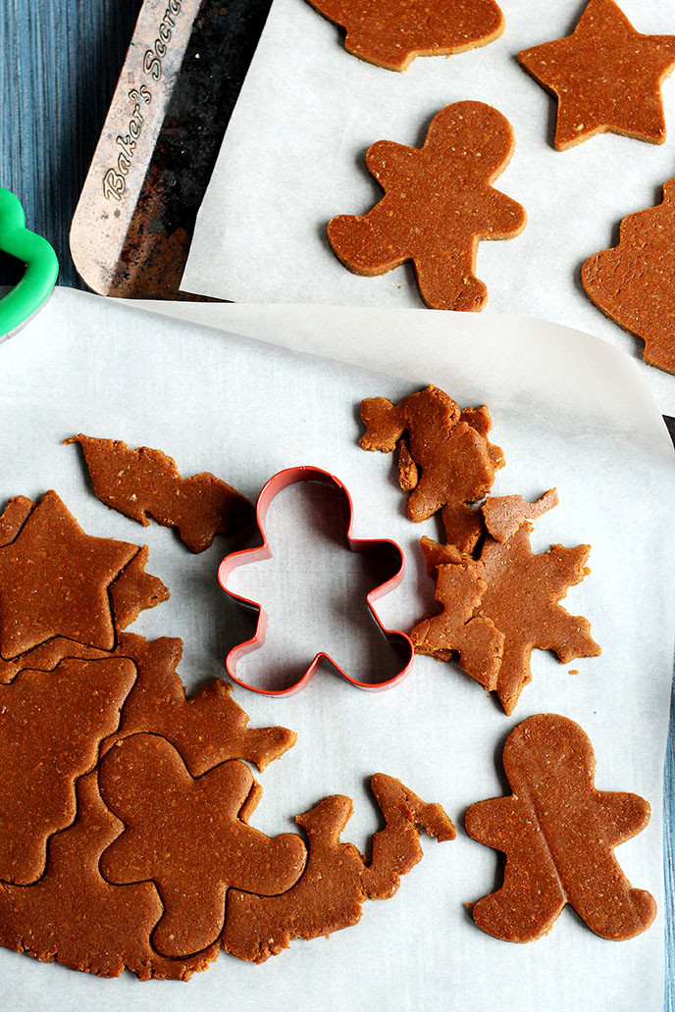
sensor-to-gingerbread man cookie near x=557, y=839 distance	48 cm
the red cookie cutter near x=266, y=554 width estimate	6 cm
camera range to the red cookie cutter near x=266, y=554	50 cm
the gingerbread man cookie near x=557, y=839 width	6 cm
